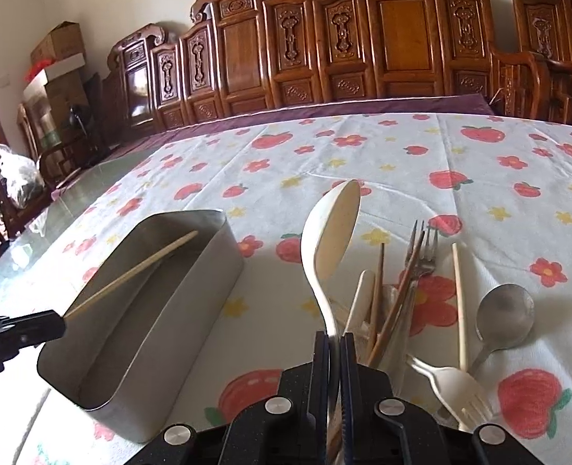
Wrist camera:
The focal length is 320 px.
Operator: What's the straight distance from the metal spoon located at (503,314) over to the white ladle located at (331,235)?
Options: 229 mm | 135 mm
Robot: 135 mm
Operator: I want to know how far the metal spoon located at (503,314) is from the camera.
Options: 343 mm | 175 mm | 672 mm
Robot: 175 mm
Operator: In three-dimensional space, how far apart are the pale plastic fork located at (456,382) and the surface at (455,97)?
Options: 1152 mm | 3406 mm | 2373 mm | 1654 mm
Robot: 1152 mm
